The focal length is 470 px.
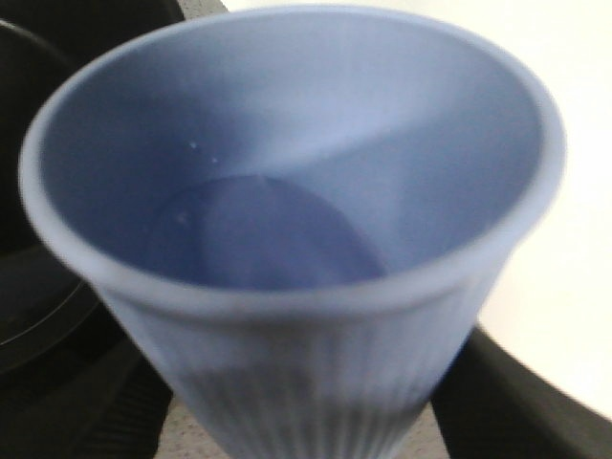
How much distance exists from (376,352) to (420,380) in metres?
0.022

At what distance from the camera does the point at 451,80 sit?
9.9 centimetres

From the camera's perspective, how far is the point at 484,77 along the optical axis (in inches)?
3.60

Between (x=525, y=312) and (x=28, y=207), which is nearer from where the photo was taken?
(x=28, y=207)

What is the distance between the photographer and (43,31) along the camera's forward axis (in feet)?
0.906

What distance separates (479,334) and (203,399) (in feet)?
0.188

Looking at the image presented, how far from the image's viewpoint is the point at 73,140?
0.083 metres

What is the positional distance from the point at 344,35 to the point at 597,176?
278 mm

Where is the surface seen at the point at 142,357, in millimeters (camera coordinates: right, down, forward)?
(-34, 28, 95)

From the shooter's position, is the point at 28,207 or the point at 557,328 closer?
the point at 28,207

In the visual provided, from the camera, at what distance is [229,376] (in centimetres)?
6.5

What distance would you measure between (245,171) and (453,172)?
0.190 feet

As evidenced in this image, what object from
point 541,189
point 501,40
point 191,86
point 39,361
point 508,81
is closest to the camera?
point 541,189

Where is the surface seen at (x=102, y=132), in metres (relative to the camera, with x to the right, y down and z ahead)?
(-0.041, -0.017, 0.093)

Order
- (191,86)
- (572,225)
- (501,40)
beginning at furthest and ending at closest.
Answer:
1. (572,225)
2. (501,40)
3. (191,86)

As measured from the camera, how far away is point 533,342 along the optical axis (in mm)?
415

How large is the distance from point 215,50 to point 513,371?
9.2 centimetres

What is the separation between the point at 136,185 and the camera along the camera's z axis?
10.5cm

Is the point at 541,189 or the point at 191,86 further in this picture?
the point at 191,86

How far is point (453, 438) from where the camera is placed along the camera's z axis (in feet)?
0.341

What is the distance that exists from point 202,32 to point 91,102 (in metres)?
0.030

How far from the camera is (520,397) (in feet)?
0.265

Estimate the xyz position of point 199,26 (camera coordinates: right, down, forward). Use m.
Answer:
(-0.024, -0.043, 0.104)
